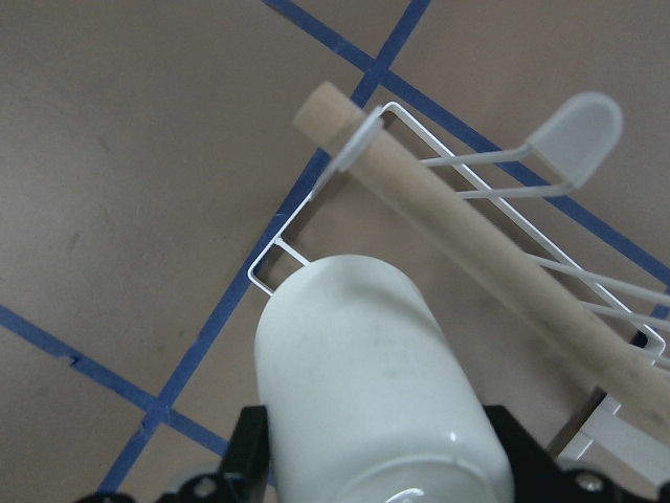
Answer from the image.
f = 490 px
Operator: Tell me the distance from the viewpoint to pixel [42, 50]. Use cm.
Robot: About 27.1 cm from the camera.
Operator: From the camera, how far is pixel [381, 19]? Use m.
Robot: About 0.286 m.
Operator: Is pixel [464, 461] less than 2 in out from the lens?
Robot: No.
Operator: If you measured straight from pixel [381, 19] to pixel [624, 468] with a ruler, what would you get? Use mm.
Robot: About 315 mm.
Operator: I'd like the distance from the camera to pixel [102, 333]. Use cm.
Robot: Estimated at 28.1 cm.
